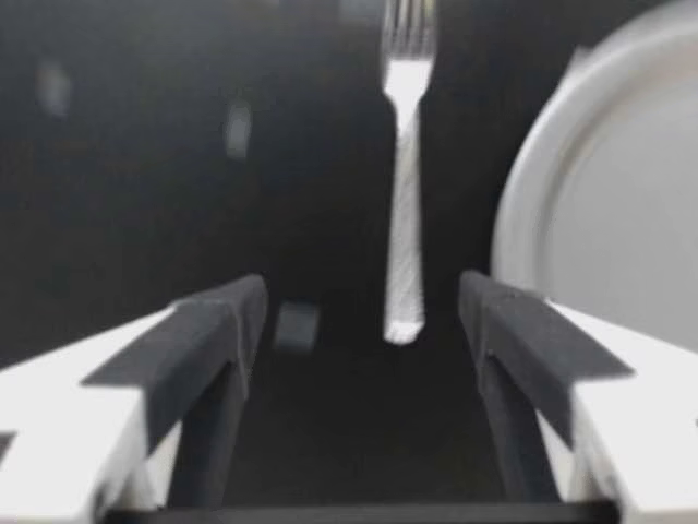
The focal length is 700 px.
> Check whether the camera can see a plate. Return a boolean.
true
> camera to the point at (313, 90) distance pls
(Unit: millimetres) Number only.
324
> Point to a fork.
(404, 218)
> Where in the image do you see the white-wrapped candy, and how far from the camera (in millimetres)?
not in the image
